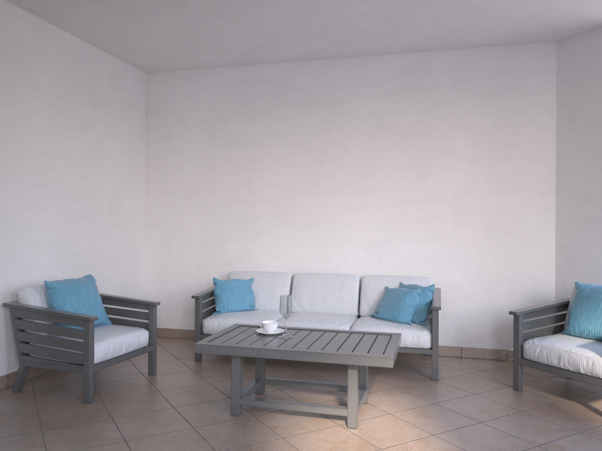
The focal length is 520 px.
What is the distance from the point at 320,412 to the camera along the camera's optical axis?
3224mm

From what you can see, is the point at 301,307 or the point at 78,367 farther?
the point at 301,307

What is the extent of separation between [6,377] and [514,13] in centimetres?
478

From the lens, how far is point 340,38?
4.64 metres

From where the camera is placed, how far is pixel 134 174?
5.54 metres

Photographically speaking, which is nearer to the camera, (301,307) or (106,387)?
(106,387)

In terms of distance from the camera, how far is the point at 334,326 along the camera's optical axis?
14.4 ft

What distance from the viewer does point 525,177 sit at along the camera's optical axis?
4.75 meters

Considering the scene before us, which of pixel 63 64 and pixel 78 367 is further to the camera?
pixel 63 64

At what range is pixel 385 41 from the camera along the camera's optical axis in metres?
4.72

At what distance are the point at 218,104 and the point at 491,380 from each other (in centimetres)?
373

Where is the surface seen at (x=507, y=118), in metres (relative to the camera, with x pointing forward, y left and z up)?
(4.79, -1.89, 0.98)

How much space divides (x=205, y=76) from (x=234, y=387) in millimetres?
3483

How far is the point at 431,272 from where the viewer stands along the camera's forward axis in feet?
16.3

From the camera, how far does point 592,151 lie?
440 centimetres

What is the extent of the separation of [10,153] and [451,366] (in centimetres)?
400

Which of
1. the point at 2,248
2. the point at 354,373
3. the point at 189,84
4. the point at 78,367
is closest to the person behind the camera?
the point at 354,373

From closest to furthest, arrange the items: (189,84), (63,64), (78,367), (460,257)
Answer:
(78,367) < (63,64) < (460,257) < (189,84)

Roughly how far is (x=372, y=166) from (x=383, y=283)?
3.78 ft

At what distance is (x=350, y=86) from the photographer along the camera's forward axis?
203 inches

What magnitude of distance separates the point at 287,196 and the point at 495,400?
271 cm

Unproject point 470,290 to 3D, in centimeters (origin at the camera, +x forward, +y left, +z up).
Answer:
(487, -158, -61)

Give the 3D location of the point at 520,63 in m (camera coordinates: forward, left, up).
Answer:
(4.76, -2.00, 1.48)
